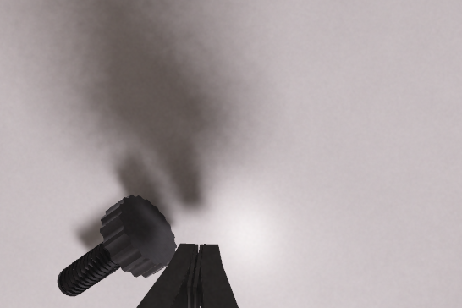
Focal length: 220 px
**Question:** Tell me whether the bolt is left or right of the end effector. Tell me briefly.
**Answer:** The bolt? left.

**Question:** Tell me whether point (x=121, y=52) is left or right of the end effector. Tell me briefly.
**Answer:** Point (x=121, y=52)? left.

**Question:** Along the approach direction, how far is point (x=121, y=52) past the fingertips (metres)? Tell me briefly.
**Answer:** That'd be 0.044m.

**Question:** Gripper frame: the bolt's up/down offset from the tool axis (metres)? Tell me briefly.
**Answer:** Target offset 0.015m up.

